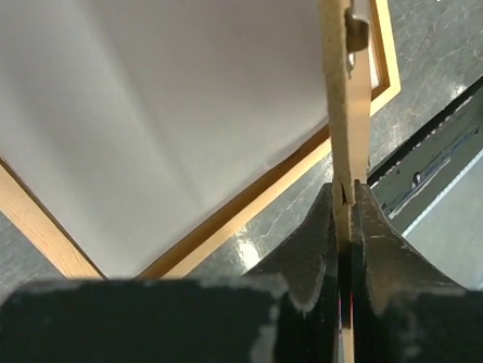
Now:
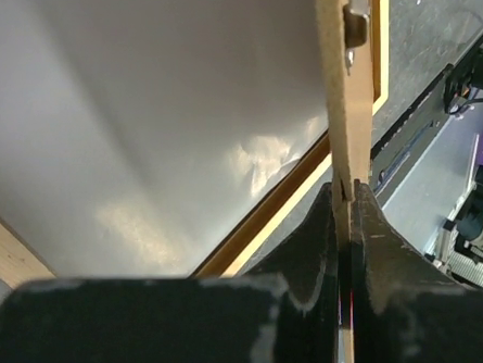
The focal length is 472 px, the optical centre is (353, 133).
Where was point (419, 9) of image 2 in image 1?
[441, 6]
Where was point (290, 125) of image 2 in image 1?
[291, 104]
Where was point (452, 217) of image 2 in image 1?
out of view
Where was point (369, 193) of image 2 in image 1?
on the gripper
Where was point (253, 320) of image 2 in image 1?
on the gripper
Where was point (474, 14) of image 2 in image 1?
out of view
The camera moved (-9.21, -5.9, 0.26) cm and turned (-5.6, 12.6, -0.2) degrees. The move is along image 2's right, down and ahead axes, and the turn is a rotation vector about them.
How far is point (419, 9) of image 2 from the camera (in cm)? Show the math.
Same point in image 1: (441, 6)
Lens distortion: small
With the camera's turn undone = (441, 6) rotated by (5.6, -12.6, 0.2) degrees = (338, -42)
Shift in x = 338 − 419 = -81 px
Pixels from centre = 338 − 353 = -15 px
Depth = (focal length × move right − pixels from centre × move ahead) / shift = (472 × (-9.21) − (-15) × 0.26) / (-81) = (-4347.12 − (-3.9)) / (-81) = -4343.22 / (-81) = 53.6 cm
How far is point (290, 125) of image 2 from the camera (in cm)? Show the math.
Same point in image 1: (291, 104)
Lens distortion: small
With the camera's turn undone = (291, 104) rotated by (5.6, -12.6, 0.2) degrees = (179, 54)
Shift in x = 179 − 290 = -111 px
Pixels from centre = 179 − 353 = -174 px
Depth = (focal length × move right − pixels from centre × move ahead) / shift = (472 × (-9.21) − (-174) × 0.26) / (-111) = (-4347.12 − (-45.24)) / (-111) = -4301.88 / (-111) = 38.8 cm
